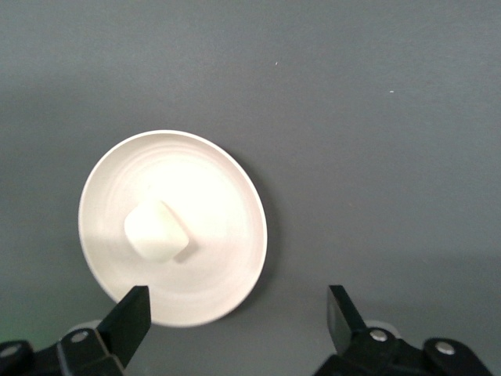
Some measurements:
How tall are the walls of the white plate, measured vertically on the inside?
Approximately 19 millimetres.

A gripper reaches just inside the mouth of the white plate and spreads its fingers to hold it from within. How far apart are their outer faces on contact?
Approximately 187 millimetres.

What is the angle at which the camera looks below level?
Approximately 78°.

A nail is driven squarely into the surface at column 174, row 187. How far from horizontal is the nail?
Approximately 88°.

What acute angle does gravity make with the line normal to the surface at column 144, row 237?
Approximately 11°.

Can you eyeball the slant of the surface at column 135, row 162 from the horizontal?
Approximately 21°.

